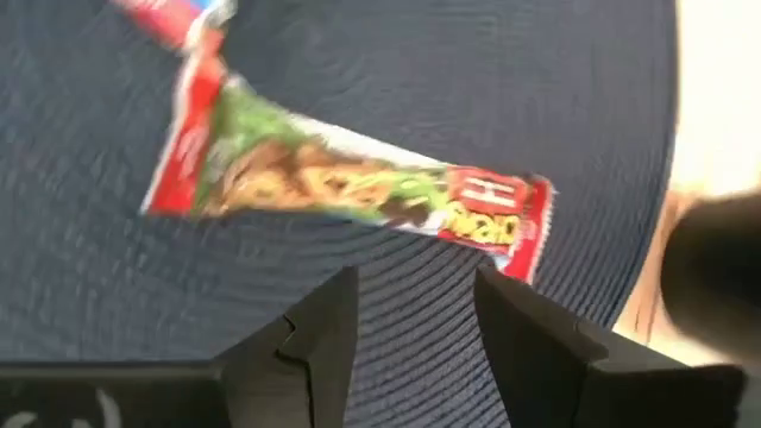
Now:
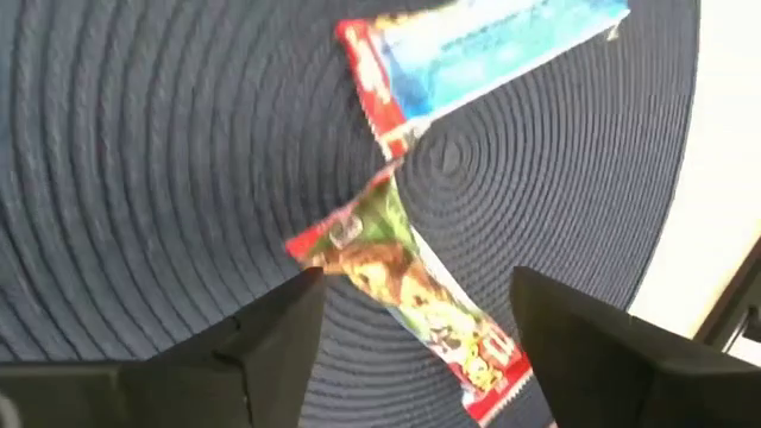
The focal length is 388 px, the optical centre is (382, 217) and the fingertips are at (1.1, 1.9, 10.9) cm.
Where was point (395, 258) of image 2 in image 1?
[279, 155]
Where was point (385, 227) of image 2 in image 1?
[249, 131]
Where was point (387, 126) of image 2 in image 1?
[181, 32]
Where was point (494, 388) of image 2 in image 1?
[522, 236]
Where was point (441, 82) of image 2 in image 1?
out of view
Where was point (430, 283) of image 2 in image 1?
[336, 161]
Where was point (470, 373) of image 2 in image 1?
[470, 234]
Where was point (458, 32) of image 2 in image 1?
out of view
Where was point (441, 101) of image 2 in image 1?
out of view
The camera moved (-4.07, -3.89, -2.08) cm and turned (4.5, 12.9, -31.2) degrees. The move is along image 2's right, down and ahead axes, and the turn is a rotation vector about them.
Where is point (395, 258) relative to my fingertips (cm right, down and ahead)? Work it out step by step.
In image 1: (279, 155)
Lens distortion: small
With the camera's turn undone = (279, 155) rotated by (-4.5, -12.9, 31.2) degrees = (229, 110)
Parallax in x = 229 - 395 = -166 px
Pixels from centre = 229 - 382 = -153 px
Depth = (focal length × move right - pixels from centre × move ahead) / parallax = (388 × (-4.07) - (-153) × (-2.08)) / (-166) = (-1579.16 - 318.24) / (-166) = -1897.4 / (-166) = 11.4 cm
Right of the camera = (x - centre x) × depth / focal length = (395 - 382) × 11.4 / 388 = 0.4 cm
Down from the camera = (y - centre y) × depth / focal length = (258 - 217) × 11.4 / 388 = 1.2 cm
Offset = (right, down, depth) - fingertips = (0.4, 1.2, 11.4) - (1.1, 1.9, 10.9) = (-0.7, -0.7, 0.5) cm
Between the fingers? maybe
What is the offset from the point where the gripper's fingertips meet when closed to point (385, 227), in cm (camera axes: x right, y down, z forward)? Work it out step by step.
In image 1: (249, 131)
Lens distortion: small
With the camera's turn undone = (249, 131) rotated by (-4.5, -12.9, 31.2) degrees = (214, 71)
Parallax in x = 214 - 385 = -171 px
Pixels from centre = 214 - 382 = -168 px
Depth = (focal length × move right - pixels from centre × move ahead) / parallax = (388 × (-4.07) - (-168) × (-2.08)) / (-171) = (-1579.16 - 349.44) / (-171) = -1928.6 / (-171) = 11.3 cm
Right of the camera = (x - centre x) × depth / focal length = (385 - 382) × 11.3 / 388 = 0.1 cm
Down from the camera = (y - centre y) × depth / focal length = (227 - 217) × 11.3 / 388 = 0.3 cm
Offset = (right, down, depth) - fingertips = (0.1, 0.3, 11.3) - (1.1, 1.9, 10.9) = (-1.0, -1.6, 0.4) cm
Between the fingers? maybe
